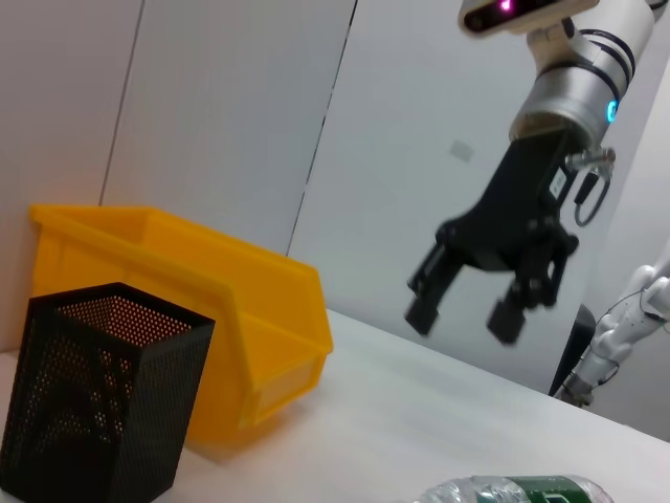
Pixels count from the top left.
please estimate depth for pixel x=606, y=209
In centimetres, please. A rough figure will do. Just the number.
82

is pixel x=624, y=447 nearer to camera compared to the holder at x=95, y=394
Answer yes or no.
No

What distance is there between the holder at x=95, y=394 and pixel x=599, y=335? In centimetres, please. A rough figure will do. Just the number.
188

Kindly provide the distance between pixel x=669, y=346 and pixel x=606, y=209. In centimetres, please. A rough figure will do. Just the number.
176

